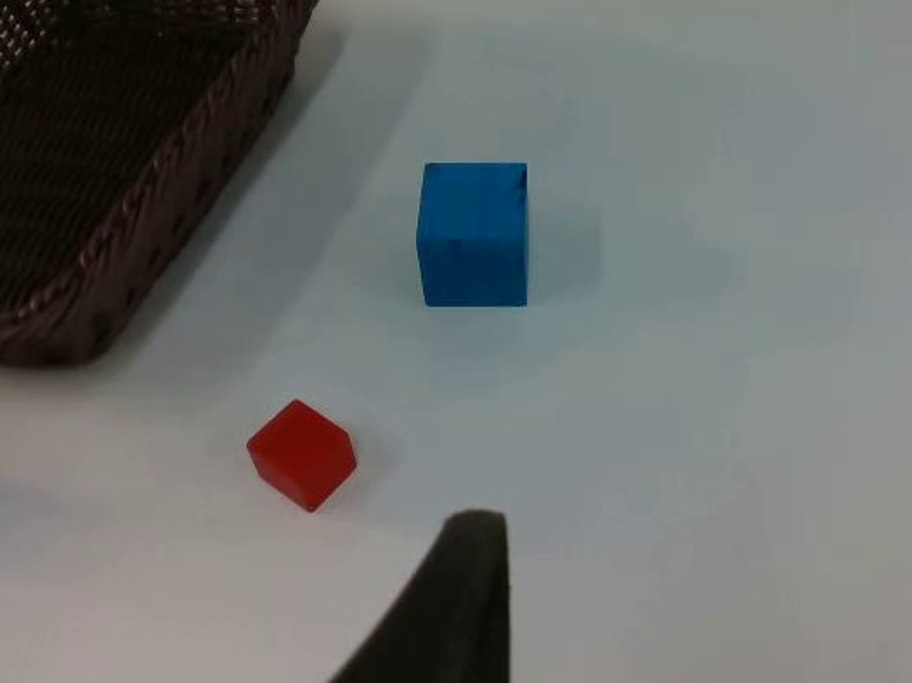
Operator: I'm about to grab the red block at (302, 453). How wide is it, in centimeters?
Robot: I'd put it at 3.8 centimeters.
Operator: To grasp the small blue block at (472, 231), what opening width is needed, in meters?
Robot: Something like 0.049 meters.
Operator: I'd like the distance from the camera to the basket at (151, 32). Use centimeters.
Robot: That's 63.0 centimeters.
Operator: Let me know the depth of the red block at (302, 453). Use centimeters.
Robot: That's 42.7 centimeters.
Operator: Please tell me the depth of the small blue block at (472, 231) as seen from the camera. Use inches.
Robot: 18.5 inches.
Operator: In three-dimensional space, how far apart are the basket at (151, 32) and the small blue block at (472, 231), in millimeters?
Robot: Around 287 millimeters.
